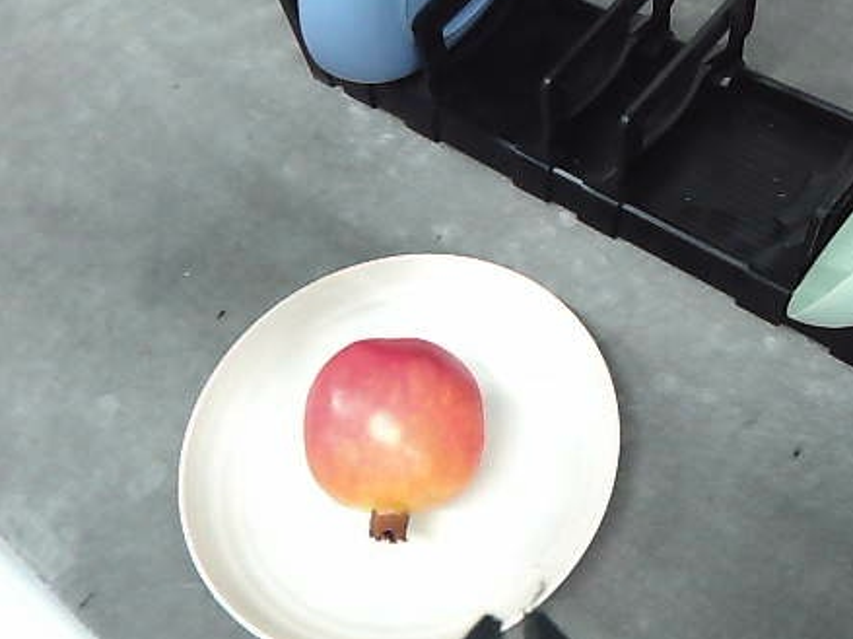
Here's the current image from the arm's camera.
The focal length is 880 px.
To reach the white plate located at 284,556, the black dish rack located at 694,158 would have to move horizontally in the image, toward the left.
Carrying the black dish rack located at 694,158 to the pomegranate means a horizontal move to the left in the frame.
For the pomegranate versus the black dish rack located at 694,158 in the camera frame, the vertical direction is down.
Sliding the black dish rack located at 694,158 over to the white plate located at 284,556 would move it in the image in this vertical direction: down.
